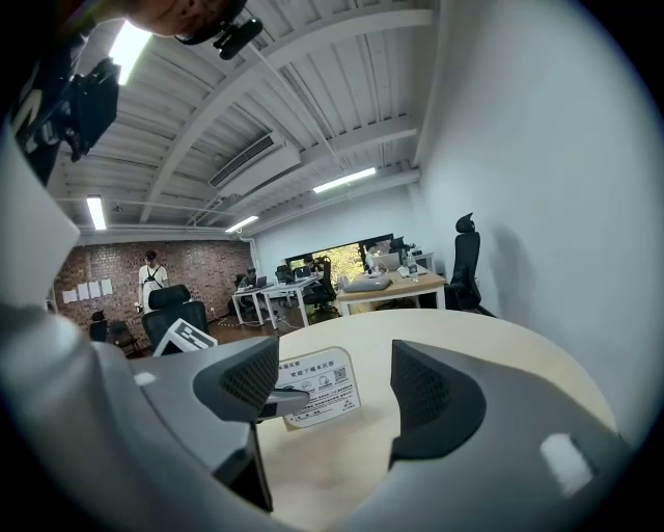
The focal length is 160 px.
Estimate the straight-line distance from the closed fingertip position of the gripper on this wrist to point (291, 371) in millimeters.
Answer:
123

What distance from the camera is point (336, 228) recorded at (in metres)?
4.107

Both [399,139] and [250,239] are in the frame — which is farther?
[250,239]

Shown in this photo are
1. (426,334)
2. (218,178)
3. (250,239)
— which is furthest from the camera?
(250,239)

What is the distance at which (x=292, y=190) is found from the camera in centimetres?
360.9

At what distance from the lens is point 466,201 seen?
1.410 metres

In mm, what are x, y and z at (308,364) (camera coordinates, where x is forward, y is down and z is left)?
(191, 136, 35)

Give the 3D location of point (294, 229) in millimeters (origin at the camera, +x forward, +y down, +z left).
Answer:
(4495, -1045, 1194)

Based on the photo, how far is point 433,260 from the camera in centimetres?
267.7

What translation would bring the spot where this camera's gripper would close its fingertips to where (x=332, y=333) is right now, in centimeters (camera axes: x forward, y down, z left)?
(50.0, 22.5, 0.1)

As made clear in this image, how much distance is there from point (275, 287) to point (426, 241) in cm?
326.4

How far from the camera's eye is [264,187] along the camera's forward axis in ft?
8.578

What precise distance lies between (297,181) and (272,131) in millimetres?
1561

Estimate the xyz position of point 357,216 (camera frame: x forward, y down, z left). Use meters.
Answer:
(3.873, -1.216, -0.581)

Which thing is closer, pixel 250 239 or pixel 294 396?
pixel 294 396

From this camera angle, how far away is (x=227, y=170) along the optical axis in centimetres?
181.8

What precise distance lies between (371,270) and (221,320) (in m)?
4.111

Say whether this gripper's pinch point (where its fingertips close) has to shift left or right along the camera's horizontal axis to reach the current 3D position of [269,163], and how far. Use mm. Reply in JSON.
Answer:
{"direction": "left", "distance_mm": 938}

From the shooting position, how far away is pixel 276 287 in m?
2.549

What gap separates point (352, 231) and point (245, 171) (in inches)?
108.92

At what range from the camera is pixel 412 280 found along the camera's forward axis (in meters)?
1.152

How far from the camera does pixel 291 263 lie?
189.09 inches

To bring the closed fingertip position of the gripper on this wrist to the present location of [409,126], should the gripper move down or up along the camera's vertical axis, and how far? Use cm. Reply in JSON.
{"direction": "up", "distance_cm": 202.9}

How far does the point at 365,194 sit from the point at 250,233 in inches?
138.40

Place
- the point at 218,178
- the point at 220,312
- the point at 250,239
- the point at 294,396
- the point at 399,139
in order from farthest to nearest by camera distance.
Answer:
the point at 250,239, the point at 220,312, the point at 399,139, the point at 218,178, the point at 294,396

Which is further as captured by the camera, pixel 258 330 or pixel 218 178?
pixel 258 330

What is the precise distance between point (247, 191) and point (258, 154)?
1.038 m
